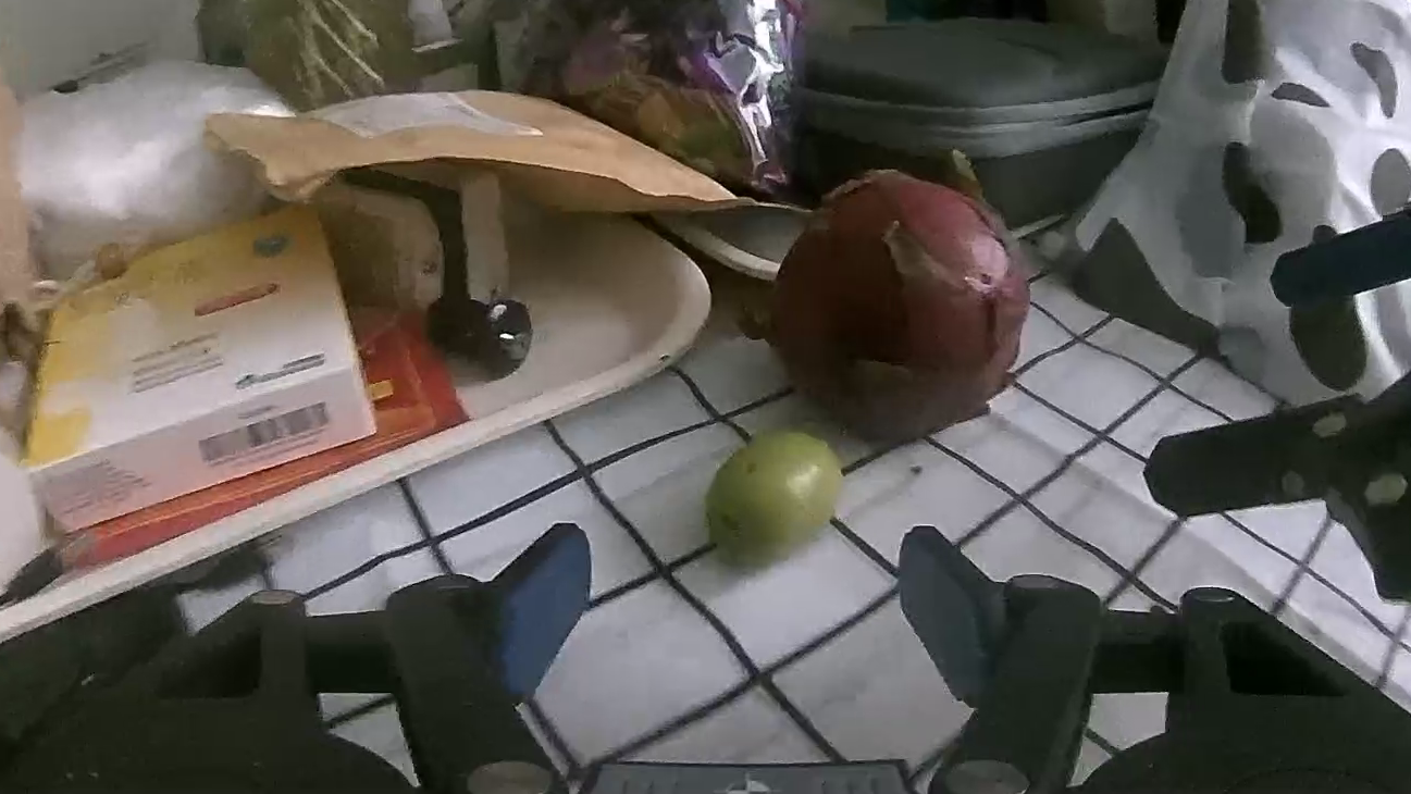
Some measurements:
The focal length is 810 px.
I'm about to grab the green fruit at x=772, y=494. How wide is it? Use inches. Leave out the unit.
1.4
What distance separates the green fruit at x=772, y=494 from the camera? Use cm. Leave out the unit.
18.8
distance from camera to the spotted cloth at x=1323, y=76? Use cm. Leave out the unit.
29.7
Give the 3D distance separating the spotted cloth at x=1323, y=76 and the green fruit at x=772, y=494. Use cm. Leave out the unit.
33.4
